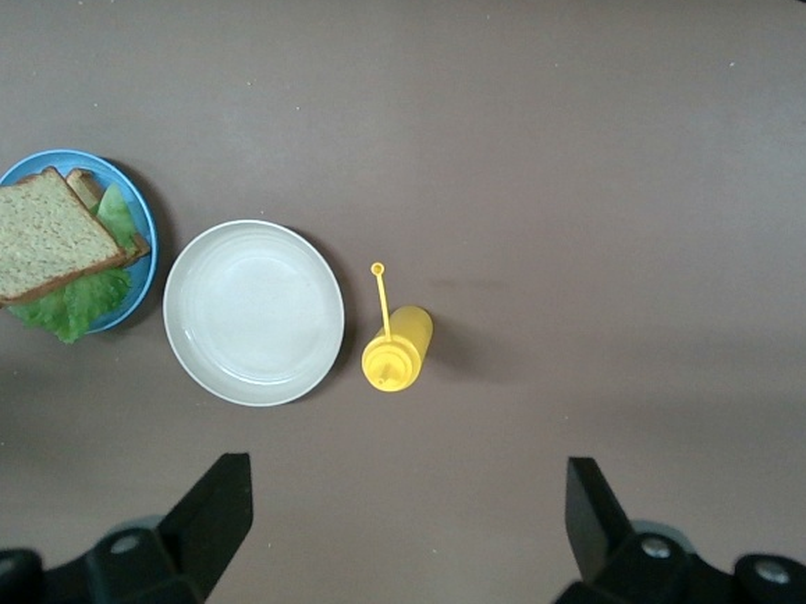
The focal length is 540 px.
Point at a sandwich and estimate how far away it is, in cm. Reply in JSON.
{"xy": [49, 235], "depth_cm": 52.8}
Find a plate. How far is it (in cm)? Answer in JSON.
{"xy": [145, 263], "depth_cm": 58.6}
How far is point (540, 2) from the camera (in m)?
0.52
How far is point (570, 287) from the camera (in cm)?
55.0
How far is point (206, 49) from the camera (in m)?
0.56
